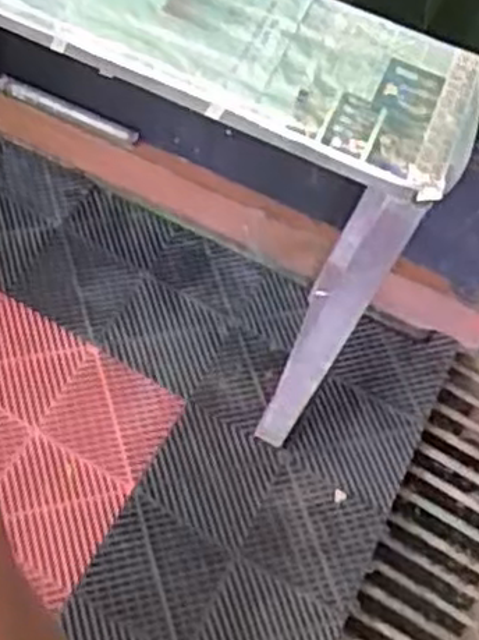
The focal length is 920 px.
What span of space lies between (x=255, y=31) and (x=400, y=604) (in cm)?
94.0

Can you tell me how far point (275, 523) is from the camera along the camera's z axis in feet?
5.065

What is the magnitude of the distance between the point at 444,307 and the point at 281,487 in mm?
433

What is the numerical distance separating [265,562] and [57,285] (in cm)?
61.5

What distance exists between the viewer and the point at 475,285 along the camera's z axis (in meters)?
1.698

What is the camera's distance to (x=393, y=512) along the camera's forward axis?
161.3 cm

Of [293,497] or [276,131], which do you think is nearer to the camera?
[276,131]

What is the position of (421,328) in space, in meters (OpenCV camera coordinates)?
(0.331, 0.012, 1.742)

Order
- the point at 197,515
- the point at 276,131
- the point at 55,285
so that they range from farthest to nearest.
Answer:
the point at 55,285 → the point at 197,515 → the point at 276,131

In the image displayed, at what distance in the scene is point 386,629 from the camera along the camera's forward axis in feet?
4.987

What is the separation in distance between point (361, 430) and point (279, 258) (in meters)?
0.349

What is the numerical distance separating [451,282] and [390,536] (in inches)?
17.41

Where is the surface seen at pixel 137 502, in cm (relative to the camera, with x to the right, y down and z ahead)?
(-16.9, 29.6, 151.3)

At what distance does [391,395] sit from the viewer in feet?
5.573

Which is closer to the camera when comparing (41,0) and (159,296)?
(41,0)

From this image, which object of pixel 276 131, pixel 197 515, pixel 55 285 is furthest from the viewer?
pixel 55 285

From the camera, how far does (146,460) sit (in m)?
1.544

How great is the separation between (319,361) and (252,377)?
287 millimetres

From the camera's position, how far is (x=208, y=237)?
1.766 meters

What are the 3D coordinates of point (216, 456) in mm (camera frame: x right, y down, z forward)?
(-42, 229, 1576)

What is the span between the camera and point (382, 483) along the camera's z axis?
1.629 meters

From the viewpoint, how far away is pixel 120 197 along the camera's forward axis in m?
1.767

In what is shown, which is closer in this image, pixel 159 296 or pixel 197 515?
pixel 197 515
